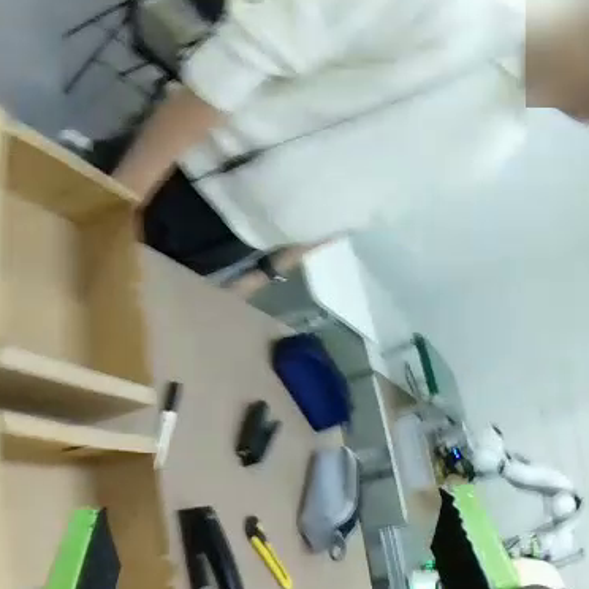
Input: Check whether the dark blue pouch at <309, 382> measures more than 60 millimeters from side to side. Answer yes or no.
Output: yes
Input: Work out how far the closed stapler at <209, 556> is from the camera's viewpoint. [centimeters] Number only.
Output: 66
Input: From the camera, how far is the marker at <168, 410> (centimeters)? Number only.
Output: 70
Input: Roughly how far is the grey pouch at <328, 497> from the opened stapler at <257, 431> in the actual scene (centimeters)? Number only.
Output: 21
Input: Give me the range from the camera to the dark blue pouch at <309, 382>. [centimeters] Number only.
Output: 107
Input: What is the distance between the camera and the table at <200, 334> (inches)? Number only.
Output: 33
